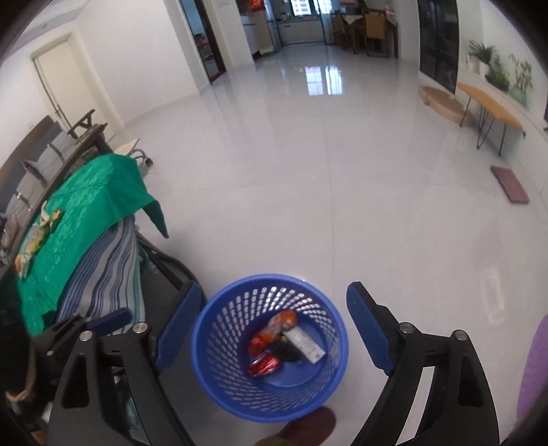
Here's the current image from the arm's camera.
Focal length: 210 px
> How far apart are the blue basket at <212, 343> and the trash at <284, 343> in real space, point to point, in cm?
About 17.5 cm.
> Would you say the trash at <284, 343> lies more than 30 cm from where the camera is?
Yes.
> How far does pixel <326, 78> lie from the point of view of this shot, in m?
About 1.605 m.
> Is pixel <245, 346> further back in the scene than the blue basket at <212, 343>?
Yes.
